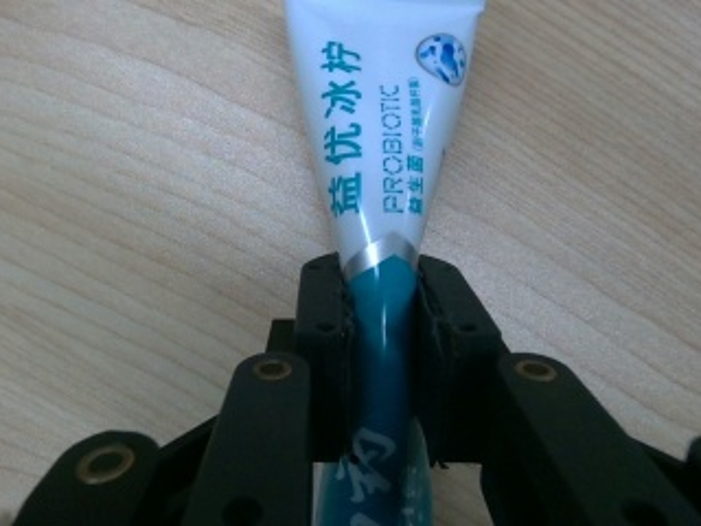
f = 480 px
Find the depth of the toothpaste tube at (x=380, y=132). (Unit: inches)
Approximately 3.4 inches
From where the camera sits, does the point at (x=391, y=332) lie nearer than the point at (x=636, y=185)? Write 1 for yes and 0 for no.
1
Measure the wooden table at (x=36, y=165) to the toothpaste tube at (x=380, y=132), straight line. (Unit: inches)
Approximately 3.7 inches
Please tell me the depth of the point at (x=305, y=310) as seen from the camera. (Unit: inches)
Approximately 3.1 inches
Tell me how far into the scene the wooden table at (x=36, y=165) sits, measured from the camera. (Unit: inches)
Approximately 4.7 inches
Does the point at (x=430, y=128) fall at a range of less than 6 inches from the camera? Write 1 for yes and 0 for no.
1
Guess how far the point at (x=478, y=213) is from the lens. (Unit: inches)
Approximately 4.8 inches
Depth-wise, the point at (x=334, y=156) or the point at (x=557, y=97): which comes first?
The point at (x=334, y=156)
